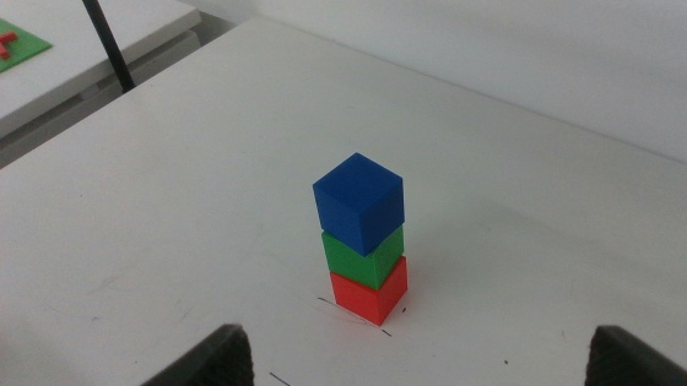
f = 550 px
Query: Going from the bottom of the image toward the top, which do you get to later: the green square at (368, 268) or the blue cube at (360, 202)?
A: the blue cube
B: the green square
Result: A
Query: In a coordinate system for this image where y increases upward, would the blue cube at (360, 202) get a higher y value than the green square?
A: yes
B: no
Result: A
